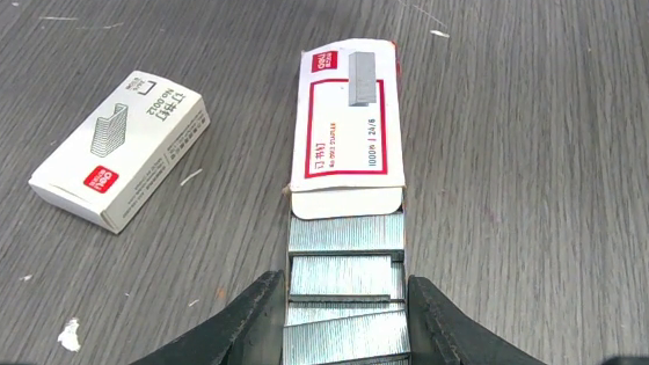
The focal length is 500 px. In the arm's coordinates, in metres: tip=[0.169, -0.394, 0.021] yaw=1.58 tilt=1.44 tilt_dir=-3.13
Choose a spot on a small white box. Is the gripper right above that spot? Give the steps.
Small white box: at (102, 172)
Going straight down, the gripper lands at: (344, 287)
Offset right in the image ~ -0.079 m
Offset up in the image ~ 0.036 m
Image right, in the arm's axes = (cos(yaw), sin(yaw)) = (cos(1.58), sin(1.58)) = (-0.009, 1.000)
Image up, in the arm's axes = (-sin(yaw), cos(yaw)) = (-1.000, -0.009)
Move = offset right * image right + offset up * image up = -0.079 * (-0.009, 1.000) + 0.036 * (-1.000, -0.009) = (-0.035, -0.079) m
New position = tip + move = (0.169, -0.394) + (-0.035, -0.079) = (0.134, -0.473) m
Distance to move = sqrt((-0.035)**2 + (-0.079)**2) = 0.086 m
Lined up (within 0.02 m)? 0.086 >= 0.02, so no
